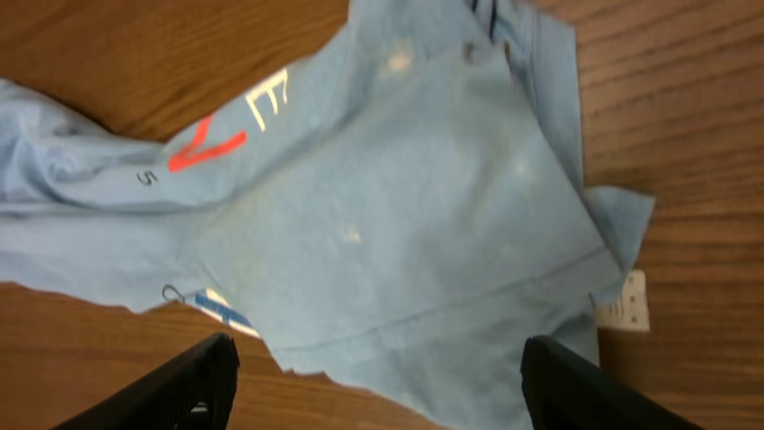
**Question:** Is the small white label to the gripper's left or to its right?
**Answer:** right

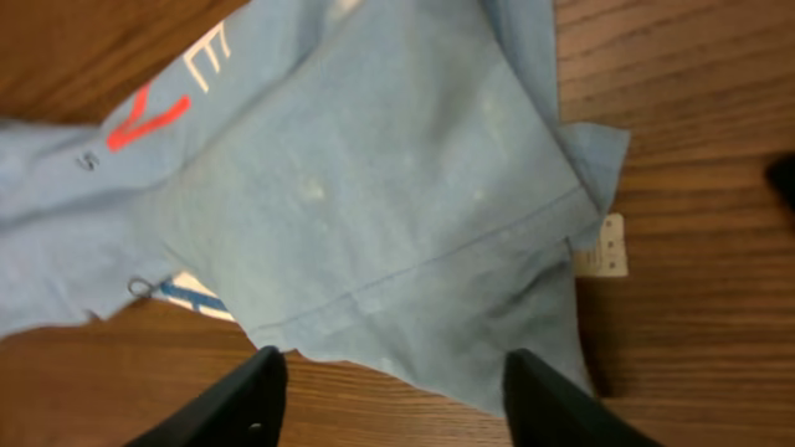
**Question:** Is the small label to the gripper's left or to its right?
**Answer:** right

